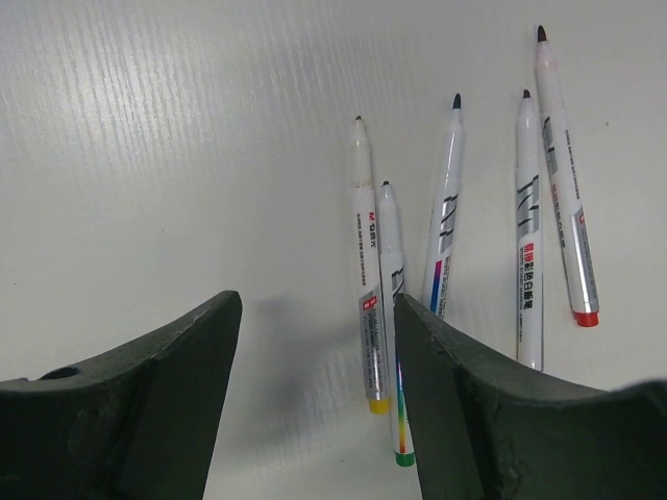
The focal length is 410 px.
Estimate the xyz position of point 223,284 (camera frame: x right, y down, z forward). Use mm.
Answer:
(-47, 14, 175)

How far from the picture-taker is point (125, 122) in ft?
0.537

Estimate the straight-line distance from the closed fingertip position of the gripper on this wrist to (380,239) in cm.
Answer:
4.3

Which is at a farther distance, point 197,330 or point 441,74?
point 441,74

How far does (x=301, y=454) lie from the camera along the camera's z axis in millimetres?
189

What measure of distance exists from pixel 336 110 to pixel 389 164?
0.032 m

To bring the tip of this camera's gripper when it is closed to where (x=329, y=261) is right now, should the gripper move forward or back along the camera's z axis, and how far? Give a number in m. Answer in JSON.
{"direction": "forward", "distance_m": 0.029}

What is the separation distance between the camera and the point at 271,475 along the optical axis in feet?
0.619

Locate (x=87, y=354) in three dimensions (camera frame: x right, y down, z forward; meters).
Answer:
(-0.106, 0.044, 0.174)

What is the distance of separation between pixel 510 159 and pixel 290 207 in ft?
0.326

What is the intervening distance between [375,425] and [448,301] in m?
0.067

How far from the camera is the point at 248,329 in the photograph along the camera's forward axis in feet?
0.587

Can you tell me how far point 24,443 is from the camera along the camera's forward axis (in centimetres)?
5.1

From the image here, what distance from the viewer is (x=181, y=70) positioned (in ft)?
0.535

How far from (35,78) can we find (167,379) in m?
0.144

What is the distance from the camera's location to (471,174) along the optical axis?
7.05 inches

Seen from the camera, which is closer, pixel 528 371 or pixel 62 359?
pixel 528 371

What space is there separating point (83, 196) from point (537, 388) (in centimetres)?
17.4

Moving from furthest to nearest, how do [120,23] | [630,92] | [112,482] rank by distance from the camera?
[630,92], [120,23], [112,482]

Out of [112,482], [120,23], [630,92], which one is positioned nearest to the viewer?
[112,482]

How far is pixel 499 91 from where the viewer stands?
17.5 centimetres

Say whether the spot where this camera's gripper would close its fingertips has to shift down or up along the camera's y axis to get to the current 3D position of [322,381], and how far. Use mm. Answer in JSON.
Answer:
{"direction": "down", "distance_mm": 40}

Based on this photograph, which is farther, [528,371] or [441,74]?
[441,74]

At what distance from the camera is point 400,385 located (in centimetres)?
18.4

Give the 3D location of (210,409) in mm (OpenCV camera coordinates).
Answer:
(-36, 47, 120)

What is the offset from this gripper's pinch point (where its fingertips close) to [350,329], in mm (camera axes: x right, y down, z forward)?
(7, 16, 34)

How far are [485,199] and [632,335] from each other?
0.336ft
